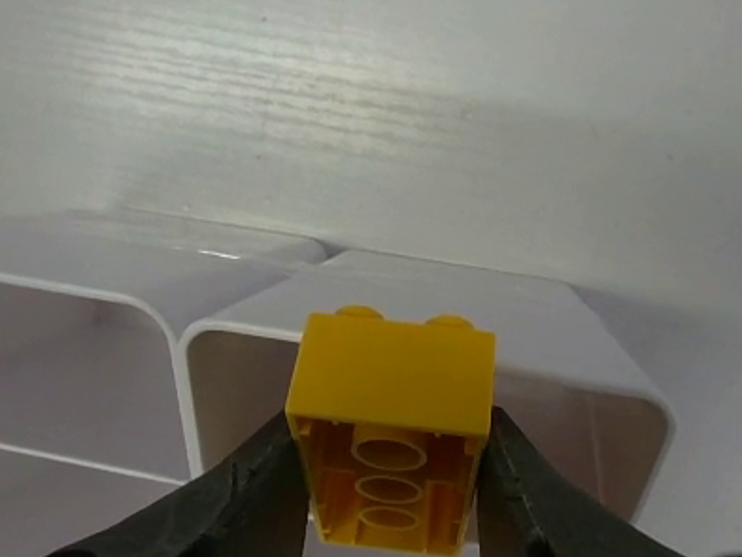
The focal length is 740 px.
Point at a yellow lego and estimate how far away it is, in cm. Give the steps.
Position in the image: (389, 403)
Edge pixels: (288, 417), (485, 440)
Size in pixels = sqrt((485 - 288)**2 + (440 - 417)**2) = 198 px
Real size ~ 3.3 cm
Depth = focal length * real size / size in pixels = 740 * 3.3 / 198 = 12.3 cm
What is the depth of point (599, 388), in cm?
13.4
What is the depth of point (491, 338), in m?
0.125
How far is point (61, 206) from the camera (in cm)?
28.1
